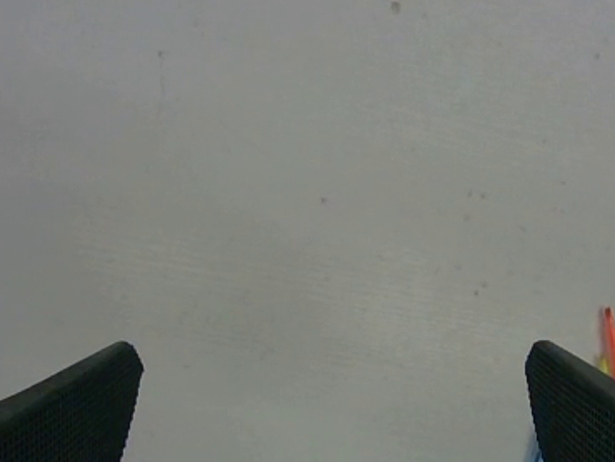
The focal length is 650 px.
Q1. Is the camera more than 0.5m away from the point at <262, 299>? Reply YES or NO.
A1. NO

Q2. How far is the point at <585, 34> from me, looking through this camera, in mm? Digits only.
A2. 413

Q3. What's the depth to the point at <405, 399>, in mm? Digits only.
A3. 348

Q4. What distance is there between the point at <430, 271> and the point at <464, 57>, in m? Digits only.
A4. 0.136

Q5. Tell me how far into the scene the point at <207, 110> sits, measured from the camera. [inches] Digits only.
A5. 14.9

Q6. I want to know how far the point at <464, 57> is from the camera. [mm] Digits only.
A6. 401

